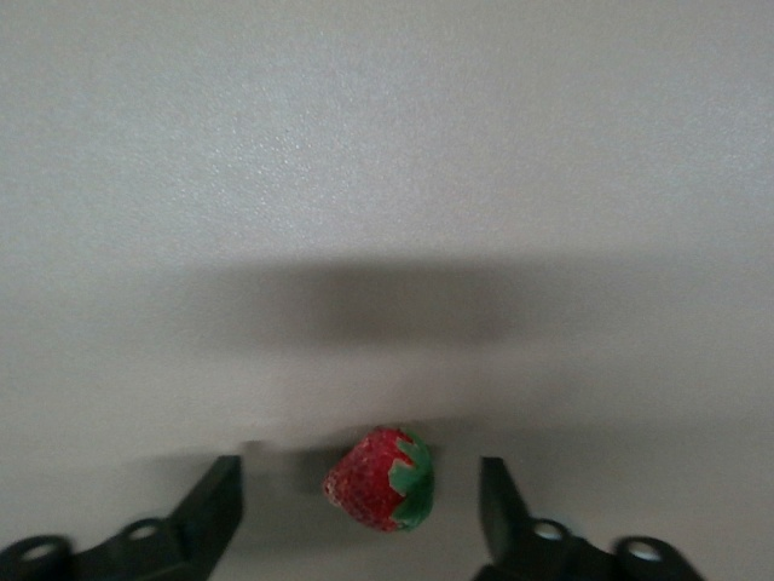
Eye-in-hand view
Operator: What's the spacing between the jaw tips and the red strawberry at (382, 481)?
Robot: It's 2.9 cm.
